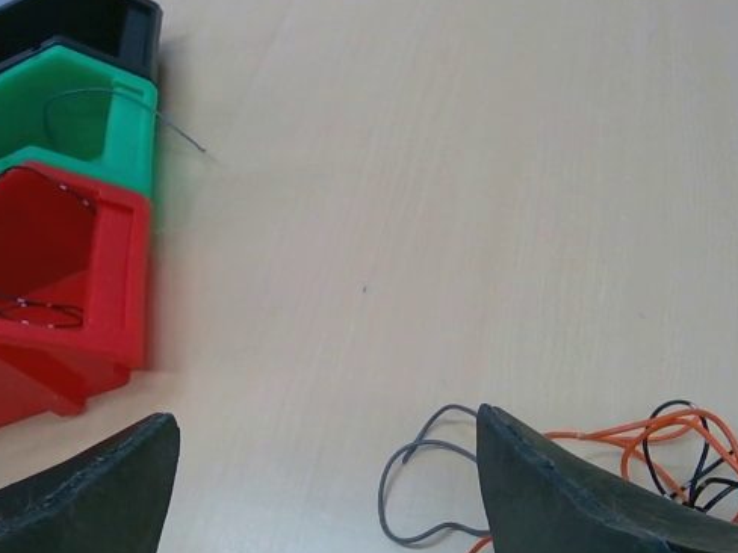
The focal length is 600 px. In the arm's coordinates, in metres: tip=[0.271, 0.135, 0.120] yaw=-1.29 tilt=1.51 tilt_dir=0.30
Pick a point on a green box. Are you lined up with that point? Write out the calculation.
Green box: at (12, 120)
Going straight down, the gripper lands at: (425, 545)
Gap right in the image ≈ -0.251 m
Gap up in the image ≈ 0.307 m
Image right, in the arm's axes = (cos(yaw), sin(yaw)) = (cos(-1.29), sin(-1.29)) = (0.277, -0.961)
Image up, in the arm's axes = (-sin(yaw), cos(yaw)) = (0.961, 0.277)
Move = gap right * image right + gap up * image up = -0.251 * (0.277, -0.961) + 0.307 * (0.961, 0.277) = (0.225, 0.326) m
Goal = tip + move = (0.271, 0.135) + (0.225, 0.326) = (0.496, 0.461) m
Distance to move = sqrt(0.225^2 + 0.326^2) = 0.396 m
Lined up (within 0.02 m)? 0.396 >= 0.02, so no
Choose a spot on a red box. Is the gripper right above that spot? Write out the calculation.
Red box: at (43, 233)
Going straight down, the gripper lands at: (425, 545)
Gap right in the image ≈ -0.198 m
Gap up in the image ≈ 0.188 m
Image right, in the arm's axes = (cos(yaw), sin(yaw)) = (cos(-1.29), sin(-1.29)) = (0.277, -0.961)
Image up, in the arm's axes = (-sin(yaw), cos(yaw)) = (0.961, 0.277)
Move = gap right * image right + gap up * image up = -0.198 * (0.277, -0.961) + 0.188 * (0.961, 0.277) = (0.126, 0.242) m
Goal = tip + move = (0.271, 0.135) + (0.126, 0.242) = (0.397, 0.377) m
Distance to move = sqrt(0.126^2 + 0.242^2) = 0.273 m
Lined up (within 0.02 m)? 0.273 >= 0.02, so no
